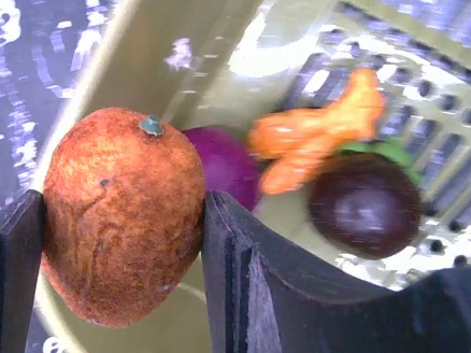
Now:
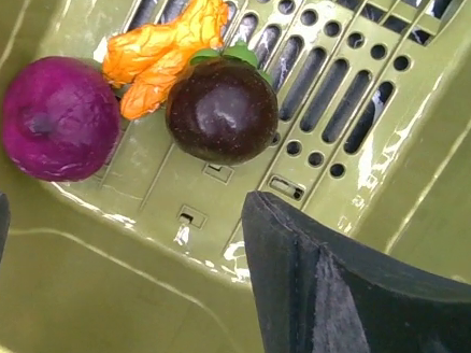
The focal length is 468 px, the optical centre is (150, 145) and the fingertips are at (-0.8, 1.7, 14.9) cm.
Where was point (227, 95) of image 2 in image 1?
[372, 198]
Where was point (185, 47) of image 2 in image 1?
[333, 135]
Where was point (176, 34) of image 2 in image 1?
[326, 121]
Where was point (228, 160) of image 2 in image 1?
[364, 255]
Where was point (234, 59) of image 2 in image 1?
[384, 159]
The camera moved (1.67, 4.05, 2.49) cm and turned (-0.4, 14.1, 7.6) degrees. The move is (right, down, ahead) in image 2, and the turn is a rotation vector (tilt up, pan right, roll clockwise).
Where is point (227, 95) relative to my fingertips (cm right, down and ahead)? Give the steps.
Match in image 1: (372, 198)
Lens distortion: small
Without the rotation = (372, 198) rotated by (0.4, -14.1, -7.6) degrees = (248, 170)
Parallax in y = 170 - 95 = 75 px
Pixels from centre = 170 - 145 = 25 px
Depth = (focal length × move down - pixels from centre × move ahead) / parallax = (468 × 4.05 - 25 × 2.49) / 75 = (1895.4 - 62.25) / 75 = 1833.15 / 75 = 24.4 cm
Right of the camera = (x - centre x) × depth / focal length = (227 - 150) × 24.4 / 468 = 4.0 cm
Down from the camera = (y - centre y) × depth / focal length = (95 - 145) × 24.4 / 468 = -2.6 cm
Offset = (right, down, depth) - fingertips = (4.0, -2.6, 24.4) - (-0.8, 1.7, 14.9) = (4.8, -4.3, 9.5) cm
Between the fingers? no
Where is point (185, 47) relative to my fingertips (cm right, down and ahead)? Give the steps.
Match in image 1: (333, 135)
Lens distortion: small
Without the rotation = (333, 135) rotated by (0.4, -14.1, -7.6) degrees = (207, 117)
Parallax in y = 117 - 47 = 70 px
Pixels from centre = 117 - 145 = -28 px
Depth = (focal length × move down - pixels from centre × move ahead) / parallax = (468 × 4.05 - (-28) × 2.49) / 70 = (1895.4 - (-69.72)) / 70 = 1965.12 / 70 = 28.1 cm
Right of the camera = (x - centre x) × depth / focal length = (185 - 150) × 28.1 / 468 = 2.1 cm
Down from the camera = (y - centre y) × depth / focal length = (47 - 145) × 28.1 / 468 = -5.9 cm
Offset = (right, down, depth) - fingertips = (2.1, -5.9, 28.1) - (-0.8, 1.7, 14.9) = (2.9, -7.6, 13.2) cm
Between the fingers? no
